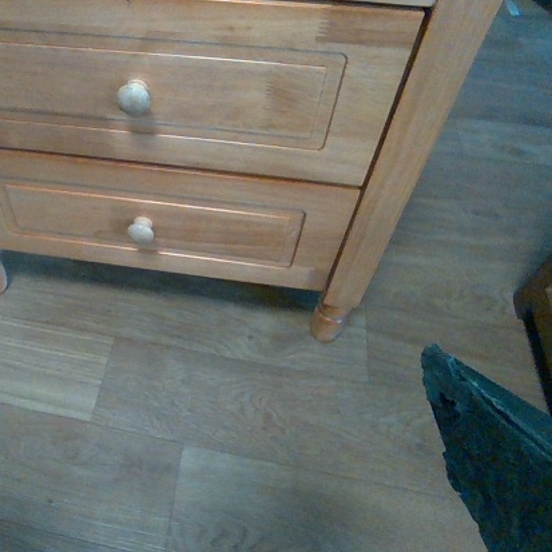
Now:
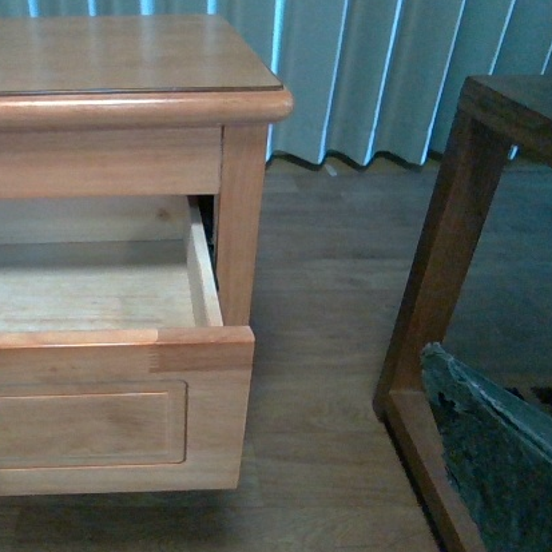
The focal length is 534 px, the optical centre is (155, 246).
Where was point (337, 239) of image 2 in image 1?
[504, 98]
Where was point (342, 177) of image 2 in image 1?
[526, 17]
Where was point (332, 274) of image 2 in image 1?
[490, 139]
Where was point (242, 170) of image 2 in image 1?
out of view
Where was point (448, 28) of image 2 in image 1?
out of view
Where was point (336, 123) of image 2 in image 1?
out of view
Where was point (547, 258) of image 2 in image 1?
out of view
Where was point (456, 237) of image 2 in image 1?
out of view
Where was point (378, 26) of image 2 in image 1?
out of view
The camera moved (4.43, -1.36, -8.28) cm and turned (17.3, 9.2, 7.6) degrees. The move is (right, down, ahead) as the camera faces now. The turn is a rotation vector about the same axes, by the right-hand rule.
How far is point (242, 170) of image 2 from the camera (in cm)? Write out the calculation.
In image 1: out of view, so can't triangulate
Depth by eye ≈ 46.5 cm
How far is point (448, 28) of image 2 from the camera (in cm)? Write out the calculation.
In image 1: out of view, so can't triangulate
Depth by eye ≈ 125.1 cm
